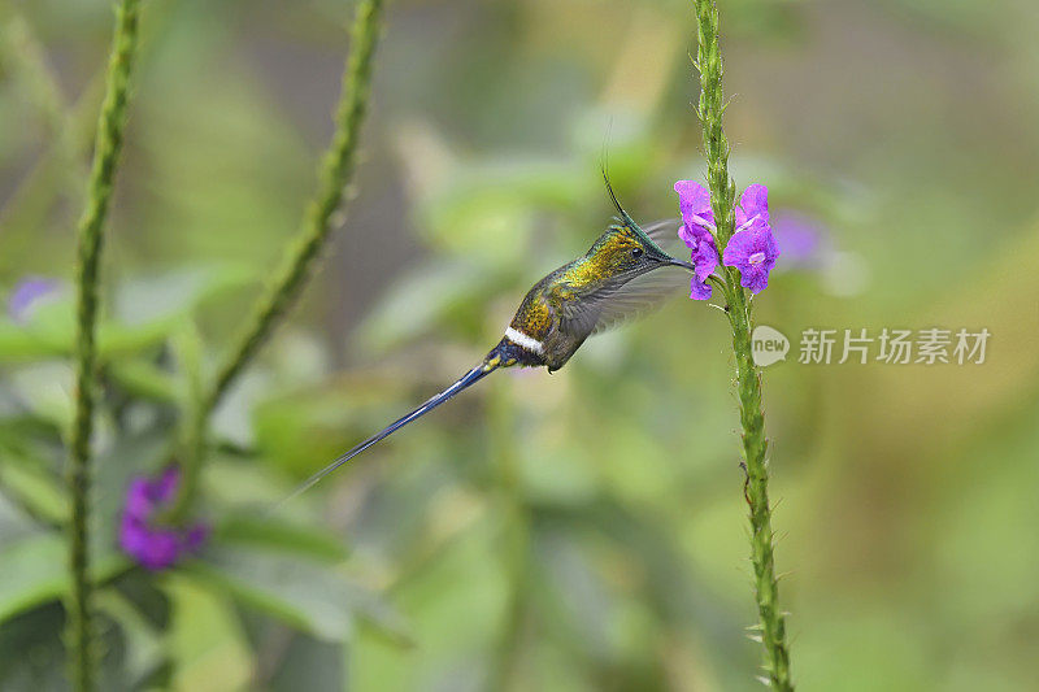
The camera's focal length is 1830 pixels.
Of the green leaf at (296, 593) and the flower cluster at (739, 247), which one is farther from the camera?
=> It's the green leaf.
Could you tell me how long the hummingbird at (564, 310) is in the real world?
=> That's around 9.9 centimeters.
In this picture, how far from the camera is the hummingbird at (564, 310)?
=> It's 38.7 centimeters away.
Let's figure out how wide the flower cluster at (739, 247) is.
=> Around 2.7 centimeters, I'd say.
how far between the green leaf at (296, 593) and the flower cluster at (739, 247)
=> I get 29.7 centimeters.
